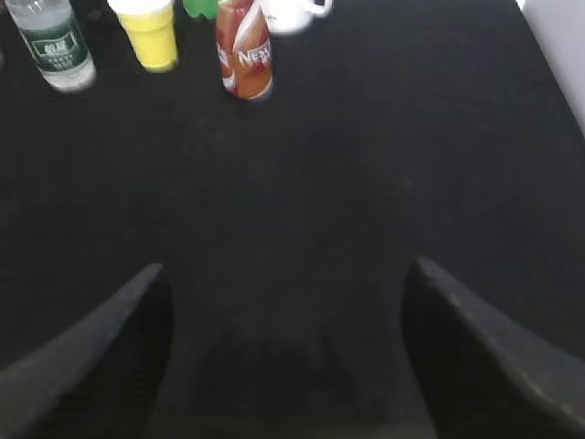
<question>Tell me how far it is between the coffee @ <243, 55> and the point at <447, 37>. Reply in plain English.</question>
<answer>Best guess: 11 inches.</answer>
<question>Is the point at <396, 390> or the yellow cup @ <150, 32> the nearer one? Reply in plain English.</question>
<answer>The point at <396, 390>, it seems.</answer>
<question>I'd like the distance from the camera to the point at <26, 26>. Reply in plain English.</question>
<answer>About 17 inches from the camera.</answer>
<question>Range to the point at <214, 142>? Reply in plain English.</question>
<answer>The depth is 18 inches.</answer>
